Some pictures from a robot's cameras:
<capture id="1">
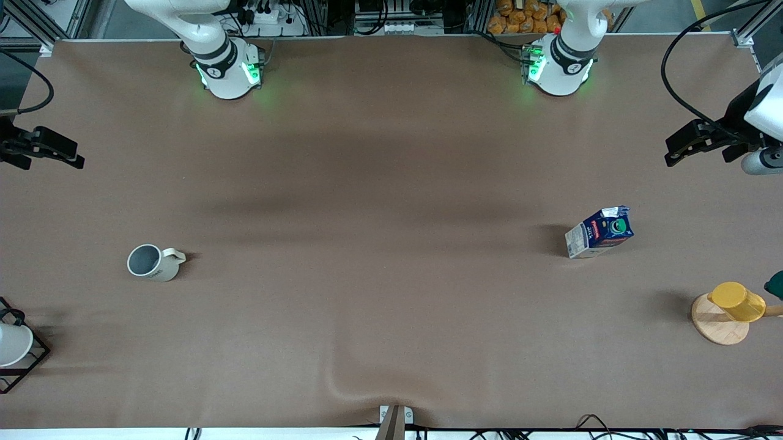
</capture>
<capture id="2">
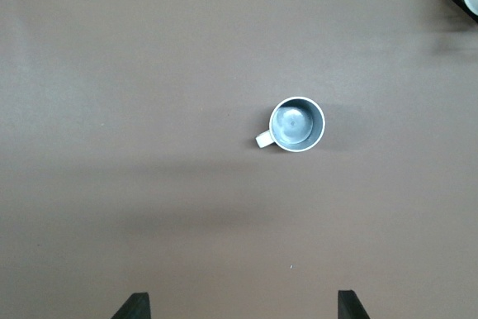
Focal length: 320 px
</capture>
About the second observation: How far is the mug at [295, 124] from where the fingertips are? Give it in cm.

44.2 centimeters

